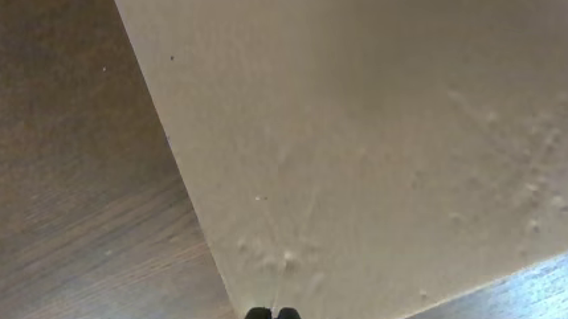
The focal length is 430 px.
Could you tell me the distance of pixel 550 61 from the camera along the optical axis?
0.139m

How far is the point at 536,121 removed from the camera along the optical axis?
0.137 meters

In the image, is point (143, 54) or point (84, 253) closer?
point (143, 54)

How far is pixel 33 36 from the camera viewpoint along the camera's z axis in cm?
23.4

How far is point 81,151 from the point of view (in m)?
0.247

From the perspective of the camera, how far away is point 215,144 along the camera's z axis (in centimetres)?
13.6

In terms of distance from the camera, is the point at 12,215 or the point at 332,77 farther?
the point at 12,215

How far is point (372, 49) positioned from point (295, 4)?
0.028 metres

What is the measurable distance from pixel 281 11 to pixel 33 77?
0.170 metres

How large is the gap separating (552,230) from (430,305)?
0.148 ft

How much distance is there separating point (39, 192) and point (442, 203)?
224 millimetres

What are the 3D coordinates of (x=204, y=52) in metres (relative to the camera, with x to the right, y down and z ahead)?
(-0.025, -0.034, 0.138)

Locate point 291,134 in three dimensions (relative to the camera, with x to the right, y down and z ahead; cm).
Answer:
(0.2, -0.8, 13.7)

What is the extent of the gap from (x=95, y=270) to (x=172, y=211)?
61 millimetres

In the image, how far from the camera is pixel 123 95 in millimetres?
244

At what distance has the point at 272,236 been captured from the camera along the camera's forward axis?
13.5 cm

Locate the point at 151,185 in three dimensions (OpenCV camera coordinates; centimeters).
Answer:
(-7.9, 1.6, 25.4)

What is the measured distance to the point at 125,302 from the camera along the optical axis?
0.868 feet

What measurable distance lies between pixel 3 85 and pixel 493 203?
0.822ft

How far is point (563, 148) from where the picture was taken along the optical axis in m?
0.137

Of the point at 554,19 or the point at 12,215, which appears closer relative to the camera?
the point at 554,19
